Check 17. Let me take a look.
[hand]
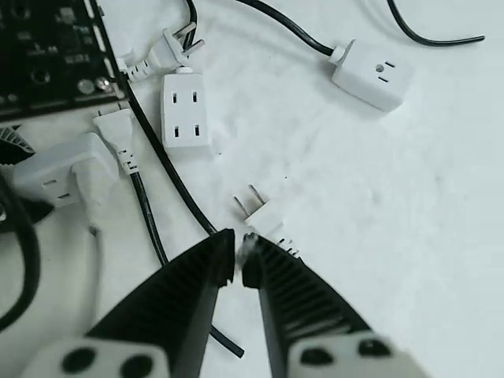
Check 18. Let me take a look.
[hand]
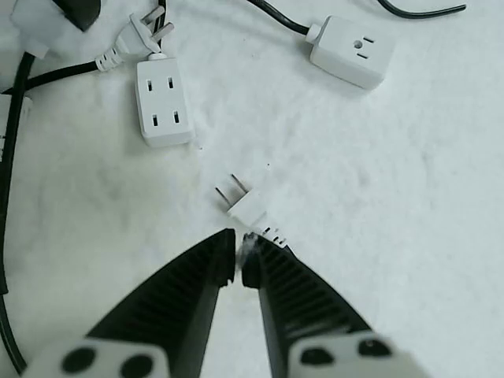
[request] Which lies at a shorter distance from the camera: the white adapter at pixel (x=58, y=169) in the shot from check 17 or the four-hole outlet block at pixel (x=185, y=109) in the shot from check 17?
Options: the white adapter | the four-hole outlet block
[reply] the white adapter
